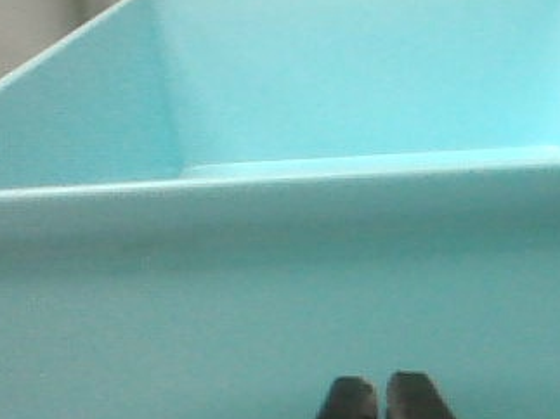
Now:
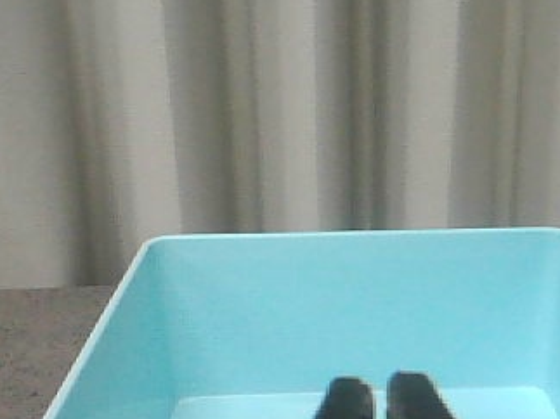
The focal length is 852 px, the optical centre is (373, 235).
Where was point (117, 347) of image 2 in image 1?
[108, 58]
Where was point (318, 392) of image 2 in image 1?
[328, 158]
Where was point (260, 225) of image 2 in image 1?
hidden
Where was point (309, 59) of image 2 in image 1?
out of view
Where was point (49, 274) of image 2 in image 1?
hidden
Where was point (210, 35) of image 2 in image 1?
out of view
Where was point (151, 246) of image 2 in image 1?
out of view
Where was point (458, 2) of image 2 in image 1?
out of view
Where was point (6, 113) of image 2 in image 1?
out of view
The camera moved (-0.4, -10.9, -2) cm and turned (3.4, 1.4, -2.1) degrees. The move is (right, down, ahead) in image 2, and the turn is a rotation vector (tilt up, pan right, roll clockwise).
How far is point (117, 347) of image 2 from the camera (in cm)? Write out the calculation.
In image 1: (108, 58)
Lens distortion: small
Corrected for the turn = (108, 58) rotated by (-3.4, -1.4, 2.1) degrees = (94, 99)
Parallax in y = 99 − 347 = -248 px
Pixels from centre = 99 − 235 = -136 px
Depth = (focal length × move down − pixels from centre × move ahead) / parallax = (852 × (-10.9) − (-136) × (-2)) / (-248) = (-9286.8 − 272) / (-248) = -9558.8 / (-248) = 38.5 cm
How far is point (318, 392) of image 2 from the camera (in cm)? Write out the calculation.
In image 1: (328, 158)
Lens distortion: small
Corrected for the turn = (328, 158) rotated by (-3.4, -1.4, 2.1) degrees = (309, 207)
Parallax in y = 207 − 392 = -185 px
Pixels from centre = 207 − 235 = -28 px
Depth = (focal length × move down − pixels from centre × move ahead) / parallax = (852 × (-10.9) − (-28) × (-2)) / (-185) = (-9286.8 − 56) / (-185) = -9342.8 / (-185) = 50.5 cm
